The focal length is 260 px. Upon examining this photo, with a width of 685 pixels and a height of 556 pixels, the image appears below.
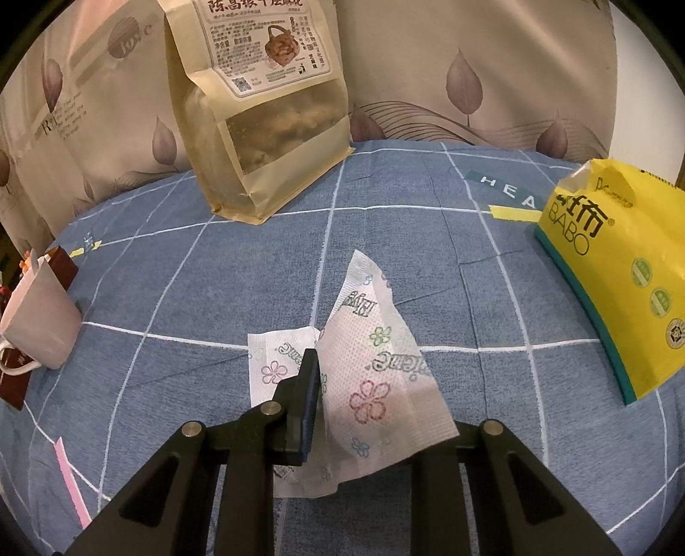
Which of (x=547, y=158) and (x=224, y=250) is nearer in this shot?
(x=224, y=250)

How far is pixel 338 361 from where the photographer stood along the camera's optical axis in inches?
3.50

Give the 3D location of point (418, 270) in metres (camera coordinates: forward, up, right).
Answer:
(0.156, 0.012, 0.048)

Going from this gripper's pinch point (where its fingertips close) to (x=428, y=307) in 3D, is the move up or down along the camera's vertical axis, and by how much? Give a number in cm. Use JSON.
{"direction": "up", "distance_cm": 2.8}

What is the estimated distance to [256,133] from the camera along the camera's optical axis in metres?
0.168

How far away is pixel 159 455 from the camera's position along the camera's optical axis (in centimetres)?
5.0

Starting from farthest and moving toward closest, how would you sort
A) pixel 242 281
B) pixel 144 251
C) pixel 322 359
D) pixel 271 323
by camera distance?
pixel 144 251
pixel 242 281
pixel 271 323
pixel 322 359

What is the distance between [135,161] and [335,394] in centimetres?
50.2

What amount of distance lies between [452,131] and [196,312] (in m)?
0.359

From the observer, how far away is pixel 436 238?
0.172 m

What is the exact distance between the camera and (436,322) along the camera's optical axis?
0.434 ft

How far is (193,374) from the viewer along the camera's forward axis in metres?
0.127

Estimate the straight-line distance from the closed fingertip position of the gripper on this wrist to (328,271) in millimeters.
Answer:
60

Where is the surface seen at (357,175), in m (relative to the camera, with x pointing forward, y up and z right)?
(0.241, 0.114, 0.017)

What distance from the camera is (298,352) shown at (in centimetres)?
13.0

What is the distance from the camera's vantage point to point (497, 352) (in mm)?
116

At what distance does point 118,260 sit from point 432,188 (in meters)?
0.339

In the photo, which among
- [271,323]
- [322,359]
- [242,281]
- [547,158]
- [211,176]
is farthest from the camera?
[547,158]

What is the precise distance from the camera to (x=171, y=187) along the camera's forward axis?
0.309 m

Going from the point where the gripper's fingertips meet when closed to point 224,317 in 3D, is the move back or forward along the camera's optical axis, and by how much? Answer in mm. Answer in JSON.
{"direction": "forward", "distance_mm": 22}

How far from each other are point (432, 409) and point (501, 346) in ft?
0.264

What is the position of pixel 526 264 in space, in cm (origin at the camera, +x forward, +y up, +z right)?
(15.0, 1.9, 13.0)

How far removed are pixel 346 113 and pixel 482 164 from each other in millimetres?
165

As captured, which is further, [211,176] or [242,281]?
[211,176]

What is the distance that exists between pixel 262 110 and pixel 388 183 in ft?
0.422

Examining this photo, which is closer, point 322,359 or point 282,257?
point 322,359

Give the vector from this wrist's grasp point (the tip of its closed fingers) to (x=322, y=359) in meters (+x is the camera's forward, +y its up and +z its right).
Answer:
(-0.031, 0.010, -0.008)
